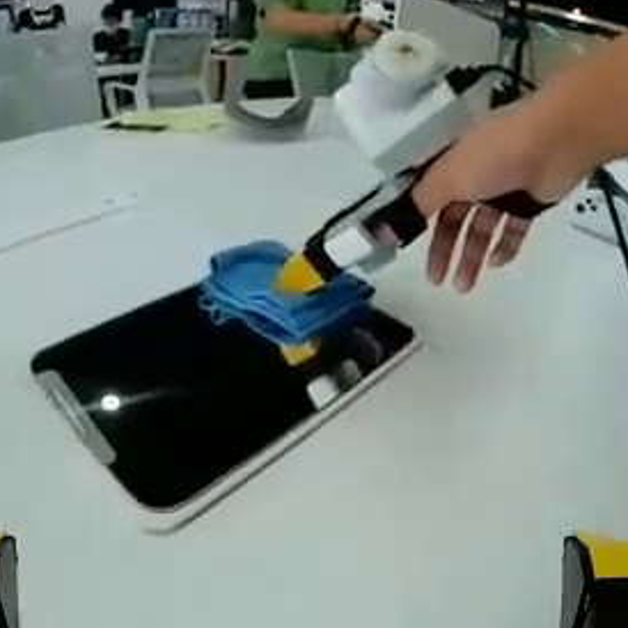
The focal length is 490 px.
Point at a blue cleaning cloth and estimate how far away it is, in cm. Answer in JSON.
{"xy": [239, 289], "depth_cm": 35.6}
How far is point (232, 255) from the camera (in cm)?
36.9
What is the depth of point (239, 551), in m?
0.202
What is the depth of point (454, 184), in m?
0.261
